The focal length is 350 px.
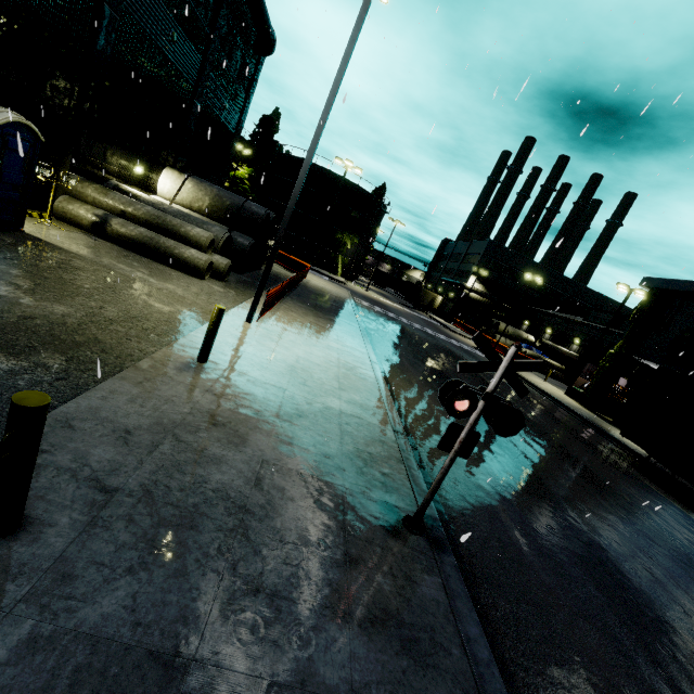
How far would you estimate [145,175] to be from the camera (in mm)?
18359

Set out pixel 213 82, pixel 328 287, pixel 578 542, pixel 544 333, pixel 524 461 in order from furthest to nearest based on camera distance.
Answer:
1. pixel 544 333
2. pixel 328 287
3. pixel 213 82
4. pixel 524 461
5. pixel 578 542

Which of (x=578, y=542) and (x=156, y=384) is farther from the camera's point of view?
(x=578, y=542)

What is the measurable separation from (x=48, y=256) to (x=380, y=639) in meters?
11.3

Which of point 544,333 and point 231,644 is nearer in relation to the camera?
point 231,644

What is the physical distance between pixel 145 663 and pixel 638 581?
27.7 ft

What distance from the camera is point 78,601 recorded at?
2.52 metres

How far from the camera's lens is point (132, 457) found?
3947 millimetres

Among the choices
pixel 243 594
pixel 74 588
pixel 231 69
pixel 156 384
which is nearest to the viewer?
pixel 74 588

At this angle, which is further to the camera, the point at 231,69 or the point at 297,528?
the point at 231,69

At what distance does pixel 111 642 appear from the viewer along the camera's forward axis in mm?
2381

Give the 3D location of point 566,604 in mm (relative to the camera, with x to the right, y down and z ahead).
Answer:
(3251, 3812, 5137)

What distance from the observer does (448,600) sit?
12.9 ft

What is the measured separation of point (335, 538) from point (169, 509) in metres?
1.86

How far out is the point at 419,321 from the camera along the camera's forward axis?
131 feet

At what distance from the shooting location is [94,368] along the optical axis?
5.46 meters

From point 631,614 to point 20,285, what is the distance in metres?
12.5

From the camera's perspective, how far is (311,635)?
9.73 feet

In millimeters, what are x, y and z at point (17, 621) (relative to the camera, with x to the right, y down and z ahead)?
(-2164, 1807, 2281)

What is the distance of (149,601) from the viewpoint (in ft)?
8.86

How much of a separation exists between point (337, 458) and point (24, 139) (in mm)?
11586

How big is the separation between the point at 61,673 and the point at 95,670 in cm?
18

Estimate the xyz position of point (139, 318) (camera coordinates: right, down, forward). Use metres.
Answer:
(-4.74, -0.66, 7.92)
